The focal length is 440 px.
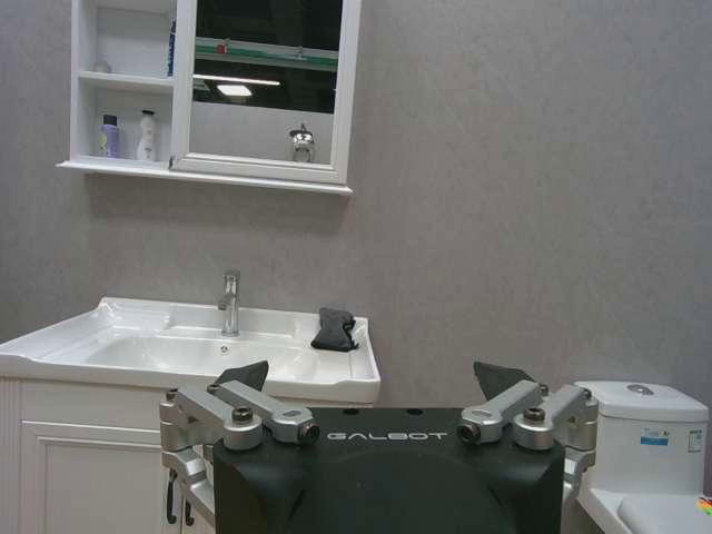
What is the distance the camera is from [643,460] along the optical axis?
4.046 ft

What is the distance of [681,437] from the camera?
1.220 metres

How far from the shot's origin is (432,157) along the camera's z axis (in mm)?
1274

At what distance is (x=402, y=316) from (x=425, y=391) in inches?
9.96

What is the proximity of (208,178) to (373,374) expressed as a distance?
0.673m

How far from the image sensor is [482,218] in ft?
4.265

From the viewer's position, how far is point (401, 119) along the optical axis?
125.8cm

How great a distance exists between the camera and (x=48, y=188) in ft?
4.109

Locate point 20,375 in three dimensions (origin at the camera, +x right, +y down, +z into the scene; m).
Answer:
(-0.648, 0.208, 0.847)

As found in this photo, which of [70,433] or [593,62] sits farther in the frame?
[593,62]

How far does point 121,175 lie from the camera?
4.107 feet

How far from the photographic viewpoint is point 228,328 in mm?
1241

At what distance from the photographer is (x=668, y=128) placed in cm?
128.1

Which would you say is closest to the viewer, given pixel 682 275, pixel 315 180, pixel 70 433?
pixel 70 433

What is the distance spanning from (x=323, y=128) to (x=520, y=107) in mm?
590

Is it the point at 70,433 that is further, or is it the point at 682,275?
the point at 682,275

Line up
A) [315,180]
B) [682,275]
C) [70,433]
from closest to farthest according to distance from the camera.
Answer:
[70,433]
[315,180]
[682,275]

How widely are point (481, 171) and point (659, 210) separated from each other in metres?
0.574

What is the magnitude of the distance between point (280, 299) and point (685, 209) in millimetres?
1280

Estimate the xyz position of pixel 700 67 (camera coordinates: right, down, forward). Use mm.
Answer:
(1049, -605, 1264)

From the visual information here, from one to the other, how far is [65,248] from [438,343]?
3.817 ft

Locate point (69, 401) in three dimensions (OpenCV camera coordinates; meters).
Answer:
(-0.562, 0.264, 0.865)
